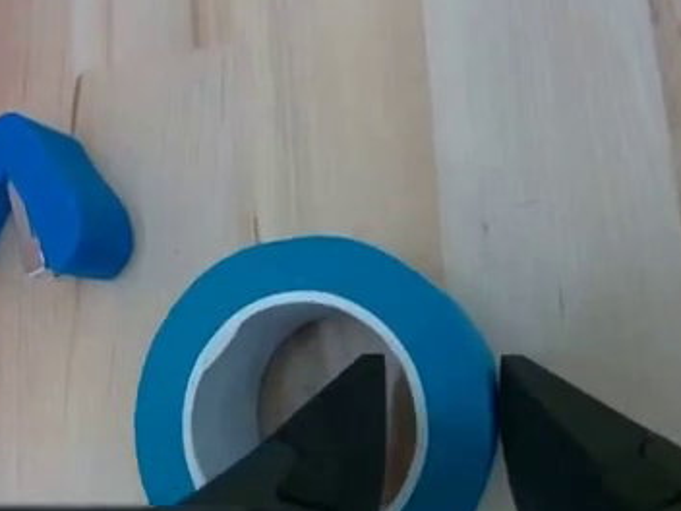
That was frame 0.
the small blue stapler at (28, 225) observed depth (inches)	5.4
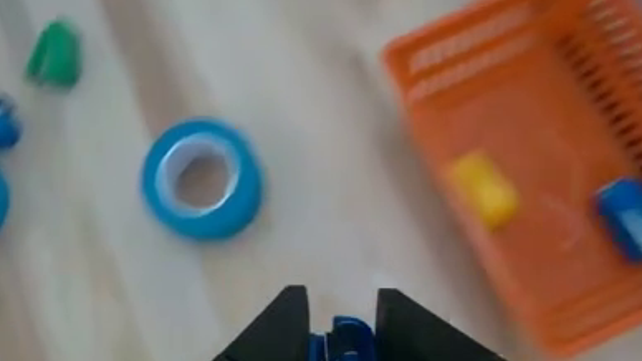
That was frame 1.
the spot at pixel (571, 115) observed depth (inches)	11.4
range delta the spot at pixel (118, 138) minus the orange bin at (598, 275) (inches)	1.7
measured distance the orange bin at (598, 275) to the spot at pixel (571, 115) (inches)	3.3
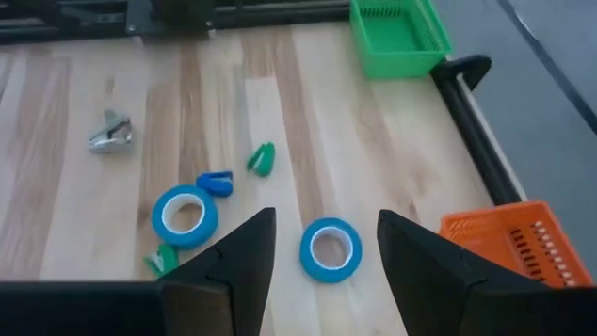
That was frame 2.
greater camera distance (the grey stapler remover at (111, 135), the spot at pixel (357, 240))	grey stapler remover at (111, 135)
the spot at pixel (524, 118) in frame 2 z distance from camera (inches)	59.9
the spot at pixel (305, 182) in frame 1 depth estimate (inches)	11.6
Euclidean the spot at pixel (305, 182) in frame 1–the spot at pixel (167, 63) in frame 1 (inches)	4.4
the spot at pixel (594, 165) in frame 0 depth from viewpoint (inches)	4.5
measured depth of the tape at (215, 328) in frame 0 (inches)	4.2
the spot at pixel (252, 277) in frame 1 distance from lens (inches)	11.0
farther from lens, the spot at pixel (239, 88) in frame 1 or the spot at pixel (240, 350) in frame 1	spot at pixel (239, 88) in frame 1
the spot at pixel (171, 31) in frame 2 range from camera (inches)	17.1
